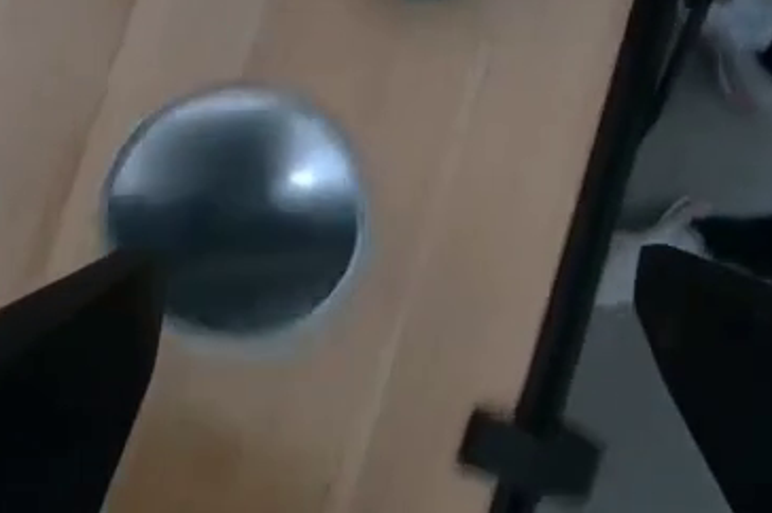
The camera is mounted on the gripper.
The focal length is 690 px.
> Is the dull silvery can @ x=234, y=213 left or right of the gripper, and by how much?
3.9 cm to the left.
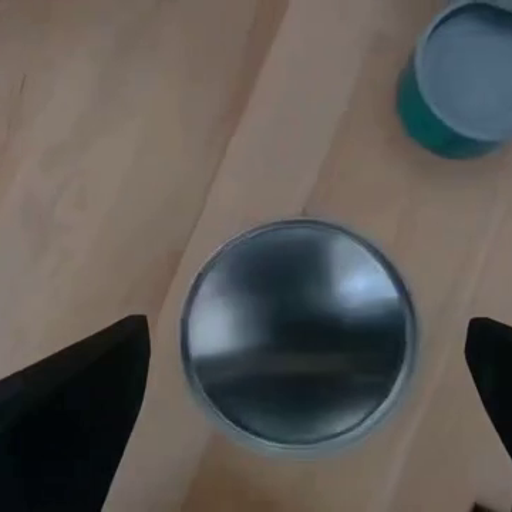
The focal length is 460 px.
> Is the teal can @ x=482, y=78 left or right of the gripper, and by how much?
8.3 cm to the right.
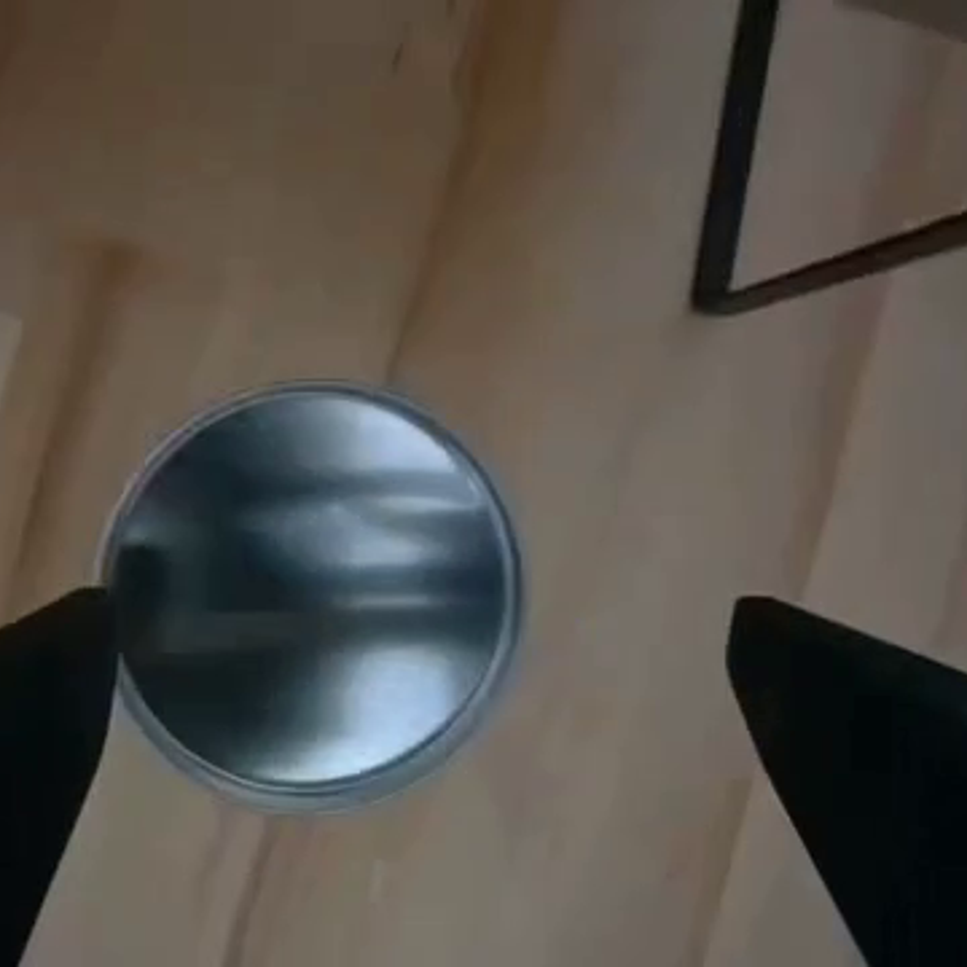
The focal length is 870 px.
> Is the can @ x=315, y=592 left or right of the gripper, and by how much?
1.8 cm to the left.
